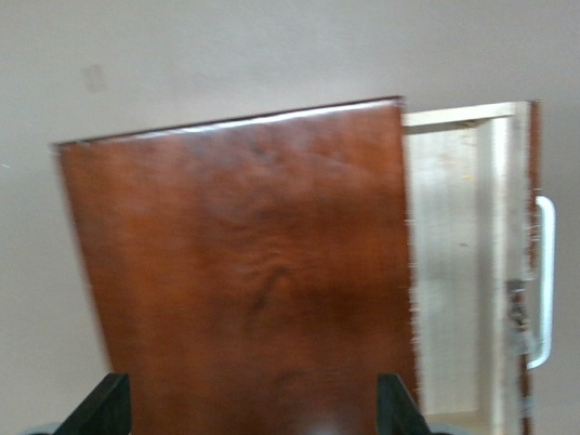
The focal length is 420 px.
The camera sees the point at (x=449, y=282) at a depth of 44.3 cm.
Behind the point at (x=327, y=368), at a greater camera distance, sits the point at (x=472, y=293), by 10.6 cm.
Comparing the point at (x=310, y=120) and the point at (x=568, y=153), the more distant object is the point at (x=568, y=153).
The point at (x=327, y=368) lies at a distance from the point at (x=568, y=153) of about 38.5 cm.
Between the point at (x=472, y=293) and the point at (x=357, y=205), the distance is 21.6 cm.
